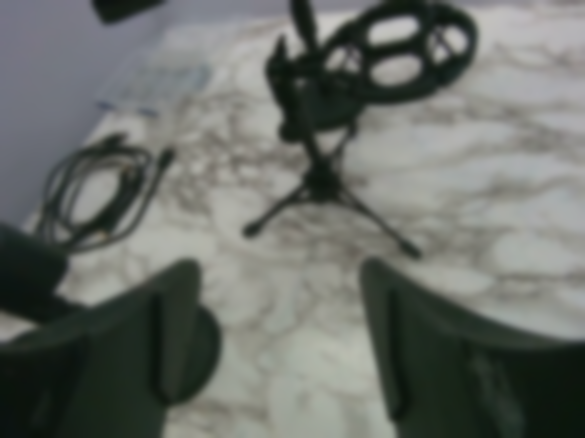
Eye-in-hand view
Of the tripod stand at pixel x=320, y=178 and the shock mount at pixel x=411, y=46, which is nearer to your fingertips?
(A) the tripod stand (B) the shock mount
B
